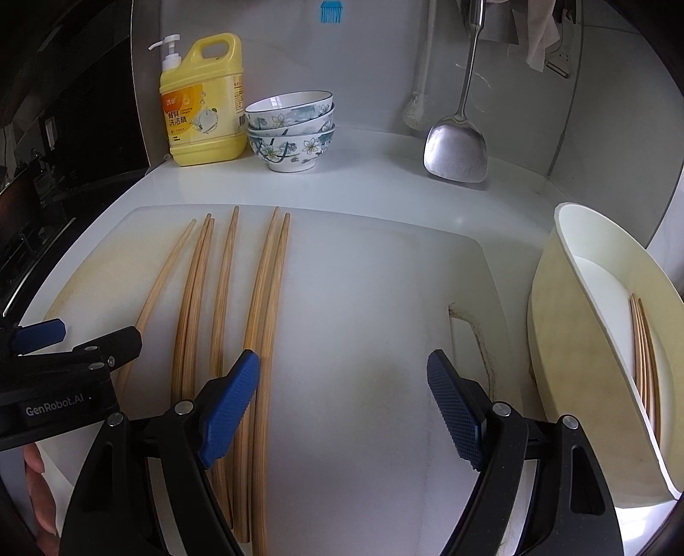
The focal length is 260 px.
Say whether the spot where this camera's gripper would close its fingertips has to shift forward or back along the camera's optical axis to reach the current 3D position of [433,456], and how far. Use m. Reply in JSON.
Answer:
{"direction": "back", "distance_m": 0.026}

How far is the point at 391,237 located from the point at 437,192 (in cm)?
15.2

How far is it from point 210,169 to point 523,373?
0.459 meters

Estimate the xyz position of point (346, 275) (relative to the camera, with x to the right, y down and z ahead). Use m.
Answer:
(0.002, -0.011, 0.179)

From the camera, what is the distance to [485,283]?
0.187 m

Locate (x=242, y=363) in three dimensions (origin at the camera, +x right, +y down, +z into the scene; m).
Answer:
(-0.042, 0.030, 0.101)

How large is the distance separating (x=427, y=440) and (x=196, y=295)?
16.1cm

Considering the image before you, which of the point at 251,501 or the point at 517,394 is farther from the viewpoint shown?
the point at 517,394

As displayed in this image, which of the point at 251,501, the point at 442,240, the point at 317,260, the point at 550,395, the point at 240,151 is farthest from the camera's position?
the point at 240,151

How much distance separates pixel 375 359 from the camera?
0.138 metres

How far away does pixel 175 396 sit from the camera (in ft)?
0.361

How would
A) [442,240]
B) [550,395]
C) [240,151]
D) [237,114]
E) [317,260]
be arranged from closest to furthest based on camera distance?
[550,395] < [317,260] < [442,240] < [237,114] < [240,151]

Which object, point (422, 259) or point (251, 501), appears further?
point (422, 259)

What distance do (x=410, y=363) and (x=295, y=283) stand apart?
88 millimetres

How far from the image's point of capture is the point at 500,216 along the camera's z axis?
0.289 m

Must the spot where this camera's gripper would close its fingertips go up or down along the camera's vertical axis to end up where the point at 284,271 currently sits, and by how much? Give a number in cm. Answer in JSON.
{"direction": "up", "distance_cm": 5.1}

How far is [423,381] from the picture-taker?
5.16 inches

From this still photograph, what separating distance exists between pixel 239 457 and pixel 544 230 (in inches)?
16.24

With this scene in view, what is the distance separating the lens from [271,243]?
194 mm

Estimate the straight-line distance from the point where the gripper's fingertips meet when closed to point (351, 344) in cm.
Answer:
1.7

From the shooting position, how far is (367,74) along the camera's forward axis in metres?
0.303

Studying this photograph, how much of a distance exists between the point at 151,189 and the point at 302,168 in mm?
245

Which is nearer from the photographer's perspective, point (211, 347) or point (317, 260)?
point (211, 347)

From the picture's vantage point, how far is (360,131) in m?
0.374

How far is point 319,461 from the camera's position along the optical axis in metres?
0.101

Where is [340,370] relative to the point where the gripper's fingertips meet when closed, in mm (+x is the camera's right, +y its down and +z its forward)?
(-3, 4, 3)

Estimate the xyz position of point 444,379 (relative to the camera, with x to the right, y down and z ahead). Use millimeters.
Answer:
(40, 34, 94)
